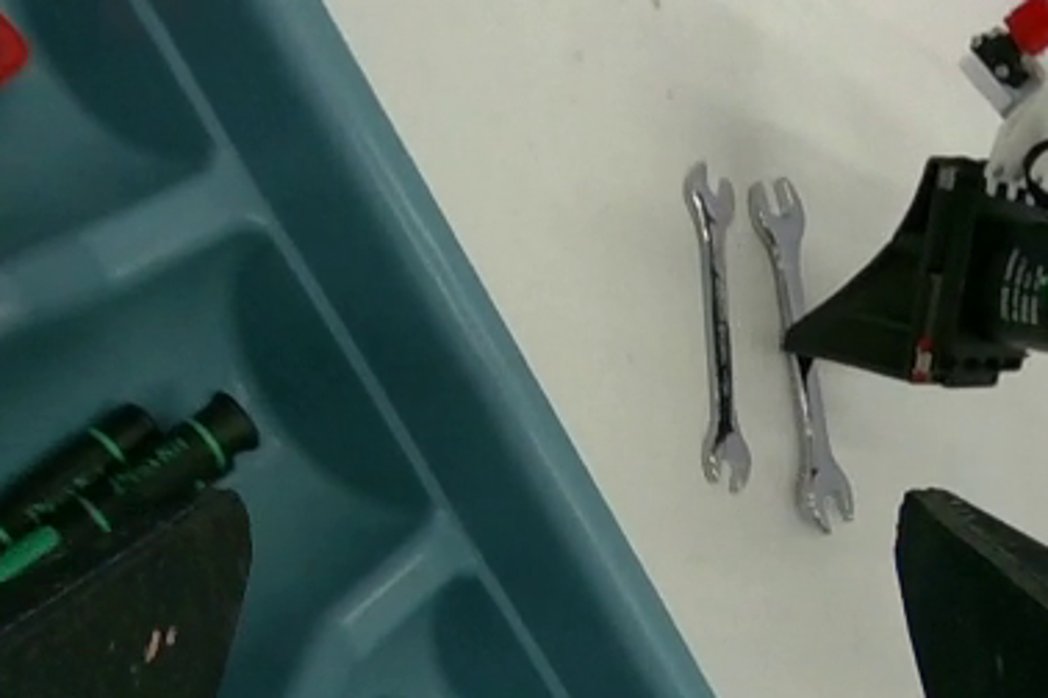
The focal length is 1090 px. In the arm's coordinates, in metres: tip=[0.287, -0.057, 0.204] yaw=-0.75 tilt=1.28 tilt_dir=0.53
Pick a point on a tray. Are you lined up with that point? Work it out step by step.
Tray: at (189, 211)
Going straight down, the gripper lands at: (61, 607)
Offset right in the picture ~ 0.001 m
Offset up in the picture ~ 0.100 m
Picture right, in the arm's axes = (cos(yaw), sin(yaw)) = (cos(-0.75), sin(-0.75)) = (0.732, -0.682)
Picture up, in the arm's axes = (-sin(yaw), cos(yaw)) = (0.682, 0.732)
Move = offset right * picture right + offset up * picture up = 0.001 * (0.732, -0.682) + 0.100 * (0.682, 0.732) = (0.069, 0.073) m
Goal = tip + move = (0.287, -0.057) + (0.069, 0.073) = (0.356, 0.016) m
Length of the move = sqrt(0.069**2 + 0.073**2) = 0.100 m
Lined up (within 0.02 m)? 0.100 >= 0.02, so no
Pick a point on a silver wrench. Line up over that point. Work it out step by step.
Silver wrench: at (822, 486)
Going straight down, the gripper lands at: (61, 607)
Offset right in the picture ~ 0.352 m
Offset up in the picture ~ 0.080 m
Picture right, in the arm's axes = (cos(yaw), sin(yaw)) = (cos(-0.75), sin(-0.75)) = (0.732, -0.682)
Picture up, in the arm's axes = (-sin(yaw), cos(yaw)) = (0.682, 0.732)
Move = offset right * picture right + offset up * picture up = 0.352 * (0.732, -0.682) + 0.080 * (0.682, 0.732) = (0.312, -0.182) m
Goal = tip + move = (0.287, -0.057) + (0.312, -0.182) = (0.599, -0.239) m
Length of the move = sqrt(0.312**2 + (-0.182)**2) = 0.361 m
Lined up before the move (within 0.02 m)? 0.361 >= 0.02, so no
